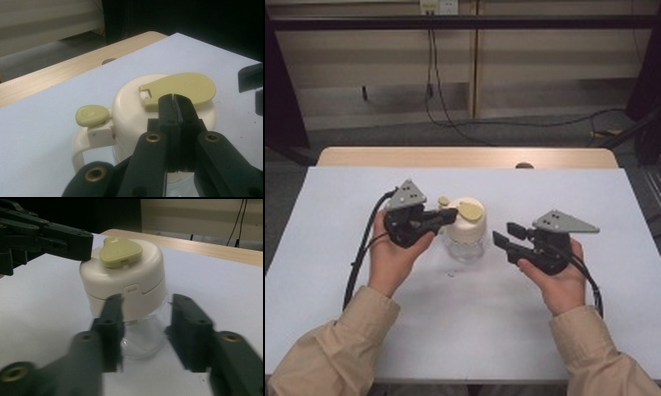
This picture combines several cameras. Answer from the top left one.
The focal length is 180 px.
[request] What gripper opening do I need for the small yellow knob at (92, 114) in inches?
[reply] 0.6 inches
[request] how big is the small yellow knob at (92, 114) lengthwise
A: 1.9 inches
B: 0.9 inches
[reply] B
